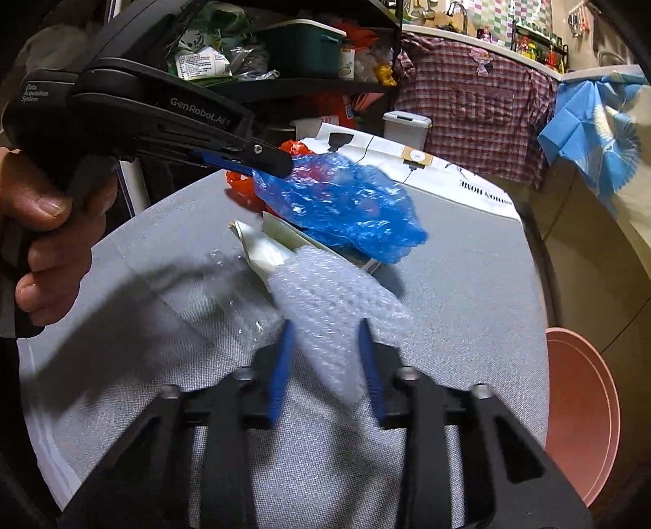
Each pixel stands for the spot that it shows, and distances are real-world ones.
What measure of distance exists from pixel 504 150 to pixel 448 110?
12.80 inches

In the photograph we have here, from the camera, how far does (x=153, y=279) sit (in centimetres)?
19.1

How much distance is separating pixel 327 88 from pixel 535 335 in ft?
2.198

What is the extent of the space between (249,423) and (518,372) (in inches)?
7.14

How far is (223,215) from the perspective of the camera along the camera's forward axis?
10.65 inches

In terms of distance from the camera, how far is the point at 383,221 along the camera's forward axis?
172 millimetres

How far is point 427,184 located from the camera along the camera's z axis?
36.9 centimetres

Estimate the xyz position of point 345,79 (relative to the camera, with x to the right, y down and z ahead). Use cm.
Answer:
(6.2, -58.0, 61.3)

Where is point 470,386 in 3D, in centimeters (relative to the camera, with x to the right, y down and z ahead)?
(9.7, 8.0, 13.3)

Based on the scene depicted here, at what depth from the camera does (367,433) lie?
0.387 feet

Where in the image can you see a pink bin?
(582, 423)

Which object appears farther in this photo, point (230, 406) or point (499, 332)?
point (499, 332)

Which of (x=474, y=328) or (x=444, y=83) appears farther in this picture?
(x=444, y=83)

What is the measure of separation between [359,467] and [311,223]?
15.8 cm

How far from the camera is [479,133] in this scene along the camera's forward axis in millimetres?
877

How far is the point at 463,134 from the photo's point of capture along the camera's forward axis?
3.027 feet

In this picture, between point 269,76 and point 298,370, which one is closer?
point 298,370

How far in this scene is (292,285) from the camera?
4.92 inches
